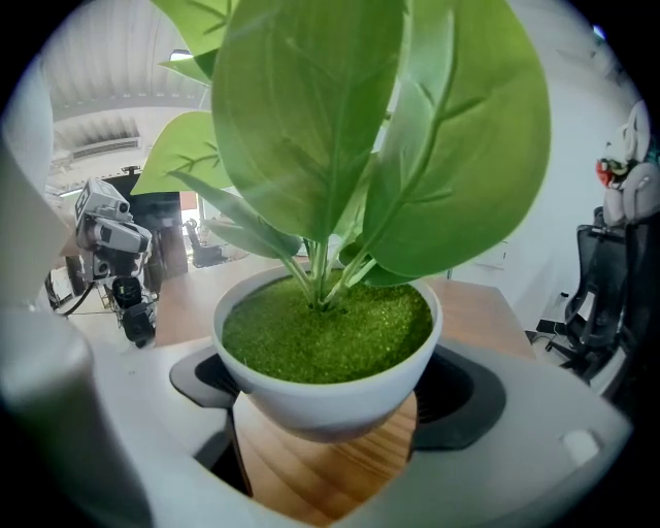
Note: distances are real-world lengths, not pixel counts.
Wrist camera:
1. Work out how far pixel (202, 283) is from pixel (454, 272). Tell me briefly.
Just about 154.6 cm.
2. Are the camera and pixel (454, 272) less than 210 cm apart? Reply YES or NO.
YES
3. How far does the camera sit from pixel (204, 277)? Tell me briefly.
47.3 cm, roughly.
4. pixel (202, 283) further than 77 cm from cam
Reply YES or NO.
NO
